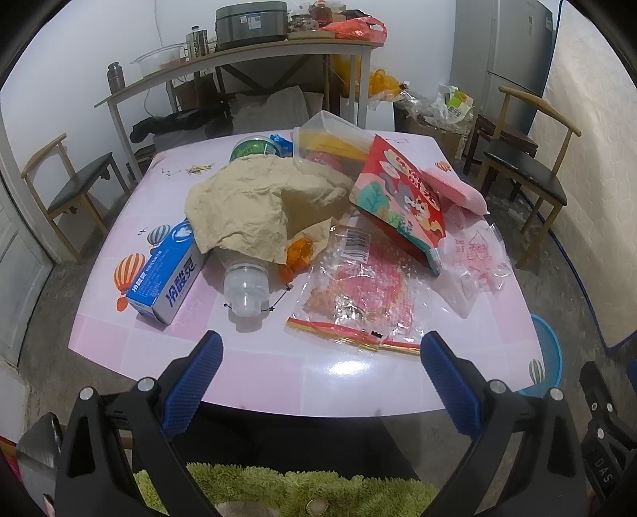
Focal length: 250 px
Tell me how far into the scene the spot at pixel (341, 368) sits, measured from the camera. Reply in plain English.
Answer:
The depth is 18.6 cm.
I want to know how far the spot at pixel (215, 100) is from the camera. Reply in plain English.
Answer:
That's 142.2 cm.
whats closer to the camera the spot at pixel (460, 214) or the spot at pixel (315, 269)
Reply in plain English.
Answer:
The spot at pixel (315, 269) is in front.
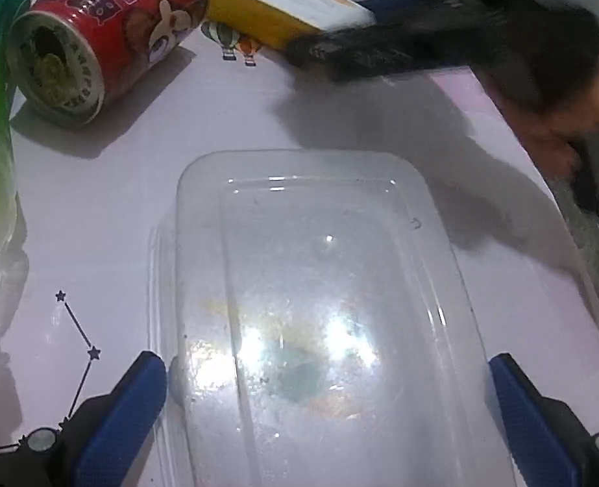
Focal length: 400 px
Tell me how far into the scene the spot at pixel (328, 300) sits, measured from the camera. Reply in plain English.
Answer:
The depth is 15.3 cm.
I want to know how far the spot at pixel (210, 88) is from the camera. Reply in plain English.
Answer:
That's 19.7 cm.
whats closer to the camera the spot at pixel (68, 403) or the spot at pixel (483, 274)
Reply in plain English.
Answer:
The spot at pixel (68, 403) is in front.
